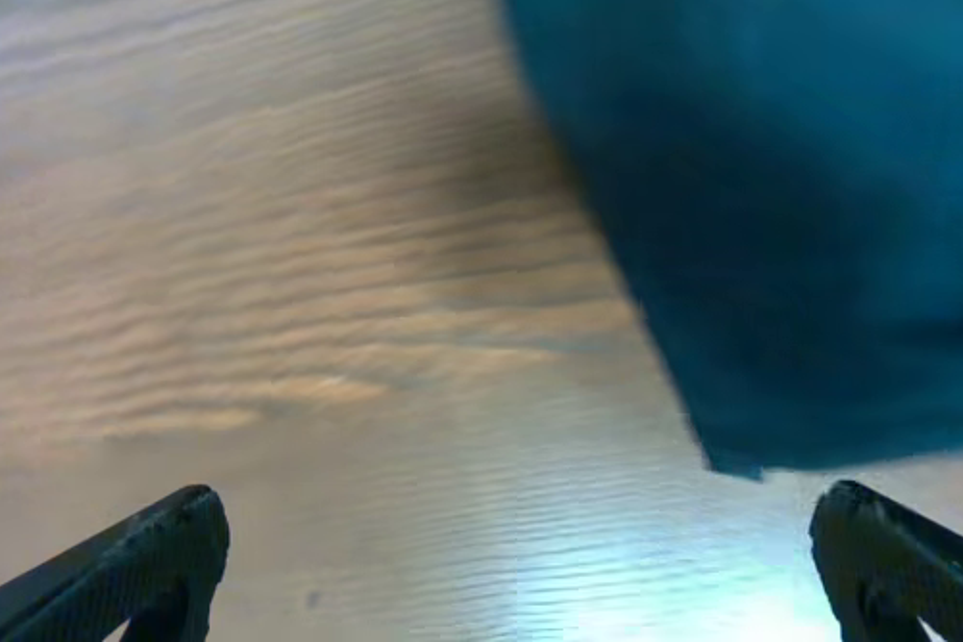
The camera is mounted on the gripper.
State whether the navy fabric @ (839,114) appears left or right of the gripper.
That's right.
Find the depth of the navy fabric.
Estimated at 24.9 cm.
